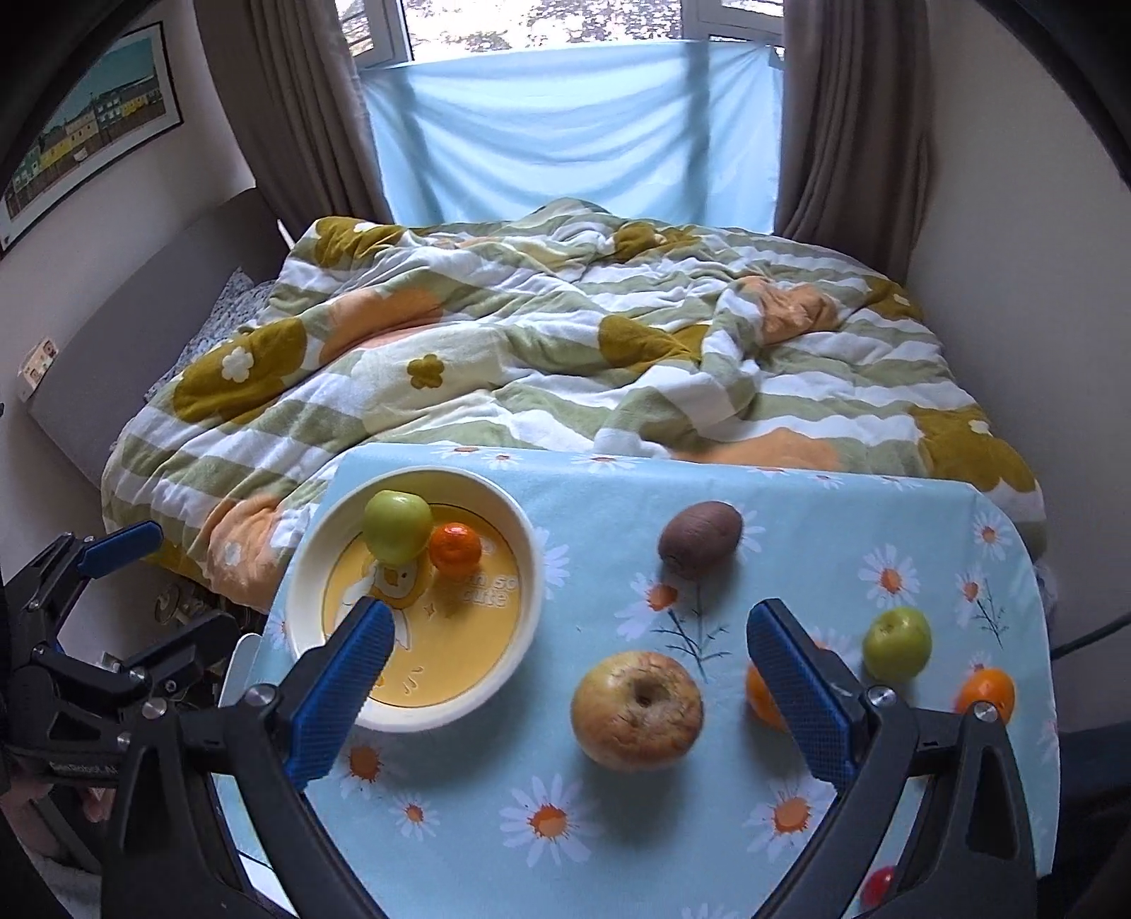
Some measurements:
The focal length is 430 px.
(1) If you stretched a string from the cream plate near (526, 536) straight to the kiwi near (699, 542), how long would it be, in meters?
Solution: 0.115 m
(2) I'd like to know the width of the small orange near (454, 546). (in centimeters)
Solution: 3.8 cm
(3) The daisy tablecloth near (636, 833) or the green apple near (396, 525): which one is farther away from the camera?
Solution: The green apple
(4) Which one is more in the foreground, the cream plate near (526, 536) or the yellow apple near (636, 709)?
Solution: The yellow apple
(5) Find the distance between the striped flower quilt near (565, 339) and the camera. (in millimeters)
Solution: 703 mm
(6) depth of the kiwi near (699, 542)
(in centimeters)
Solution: 27.6 cm
